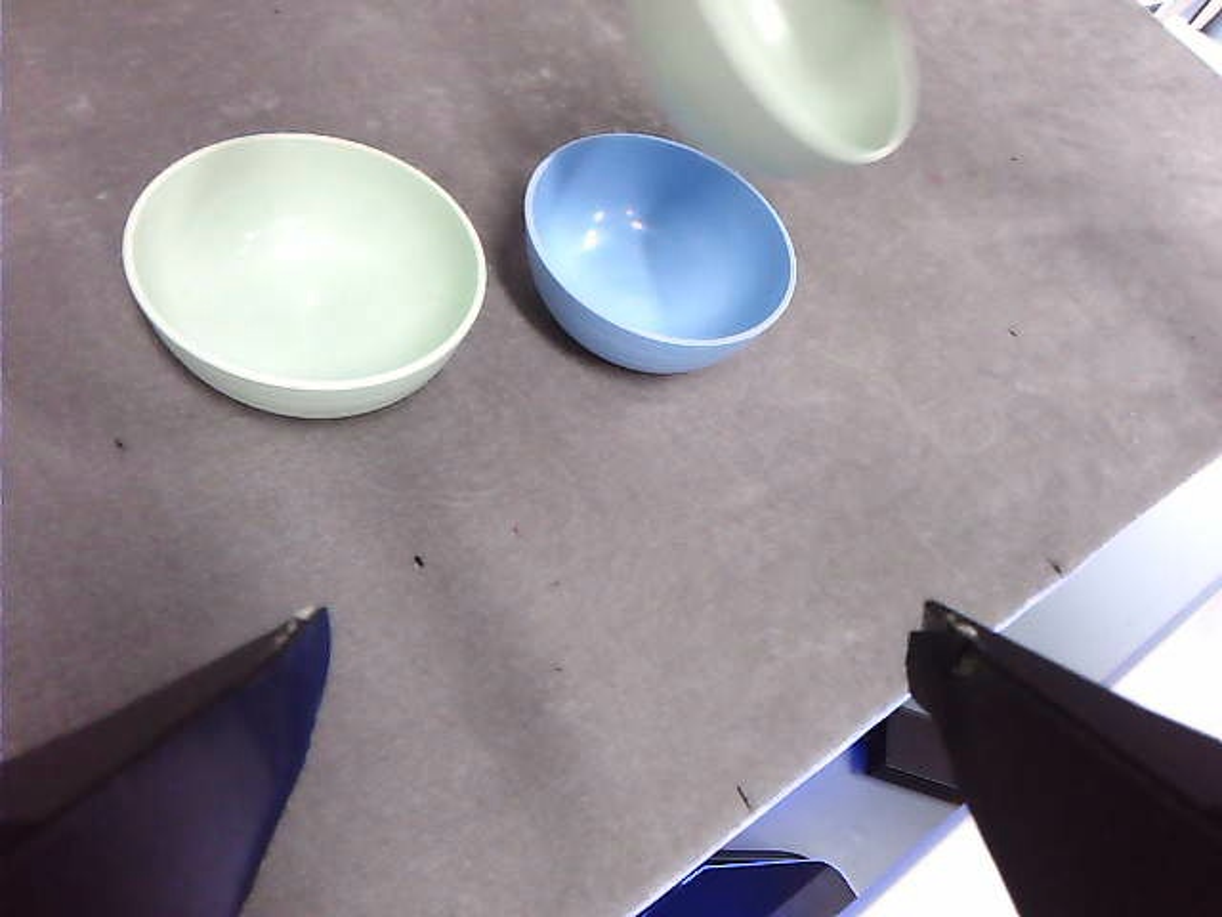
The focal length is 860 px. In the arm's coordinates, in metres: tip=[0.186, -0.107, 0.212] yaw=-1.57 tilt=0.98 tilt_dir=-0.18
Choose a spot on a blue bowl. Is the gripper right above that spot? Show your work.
Blue bowl: at (663, 266)
Where the gripper would land: (472, 868)
Gap right in the picture ~ 0.073 m
Gap up in the picture ~ 0.299 m
Picture right, in the arm's axes = (cos(yaw), sin(yaw)) = (cos(-1.57), sin(-1.57)) = (0.001, -1.000)
Picture up, in the arm's axes = (-sin(yaw), cos(yaw)) = (1.000, 0.001)
Move = gap right * picture right + gap up * picture up = 0.073 * (0.001, -1.000) + 0.299 * (1.000, 0.001) = (0.299, -0.073) m
New position = tip + move = (0.186, -0.107) + (0.299, -0.073) = (0.485, -0.180) m
Length of the move = sqrt(0.299**2 + (-0.073)**2) = 0.308 m
Lined up (within 0.02 m)? 0.308 >= 0.02, so no
